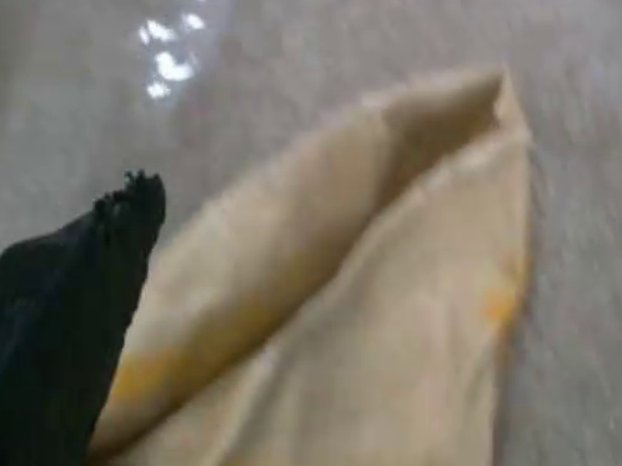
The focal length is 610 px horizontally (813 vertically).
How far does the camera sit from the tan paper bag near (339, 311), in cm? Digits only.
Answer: 18.4
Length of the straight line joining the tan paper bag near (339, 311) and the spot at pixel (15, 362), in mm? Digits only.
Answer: 113
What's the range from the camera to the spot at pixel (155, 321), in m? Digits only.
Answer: 0.191
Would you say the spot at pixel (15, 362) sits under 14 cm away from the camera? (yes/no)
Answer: yes
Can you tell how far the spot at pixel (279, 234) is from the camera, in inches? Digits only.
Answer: 7.4
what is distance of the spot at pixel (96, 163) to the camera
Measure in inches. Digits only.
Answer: 11.8
